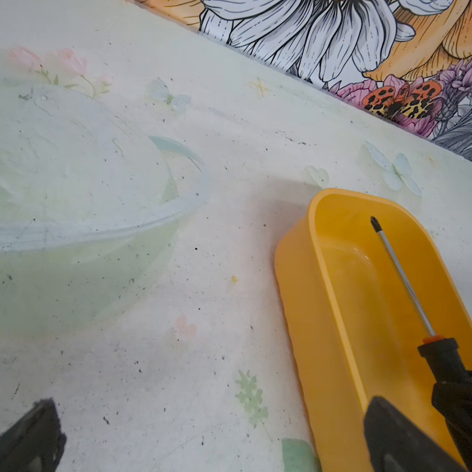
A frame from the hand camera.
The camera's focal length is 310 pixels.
Q1. Along the gripper's pointing direction, how far is the fingertip plane from the yellow bin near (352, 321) in cm? Say it as you would aloud.
A1. Seventeen centimetres

Q2. State the lateral offset of the yellow bin with respect to the gripper tips. Use cm. Say it as you would aloud.
A2. Right by thirteen centimetres

